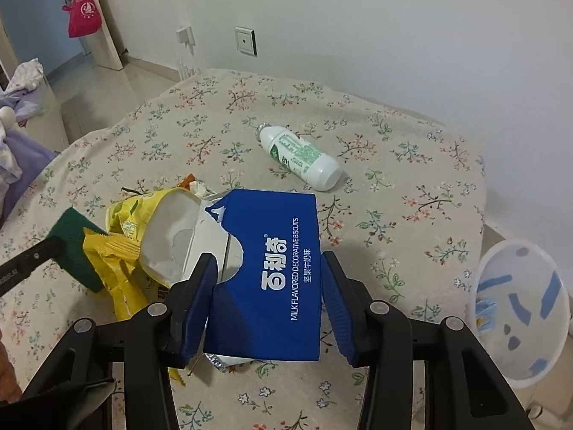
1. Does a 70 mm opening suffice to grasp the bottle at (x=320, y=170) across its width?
yes
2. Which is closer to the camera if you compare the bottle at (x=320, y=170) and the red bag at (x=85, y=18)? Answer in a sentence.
Weighing the bottle at (x=320, y=170) against the red bag at (x=85, y=18) for camera distance, the nearer is the bottle.
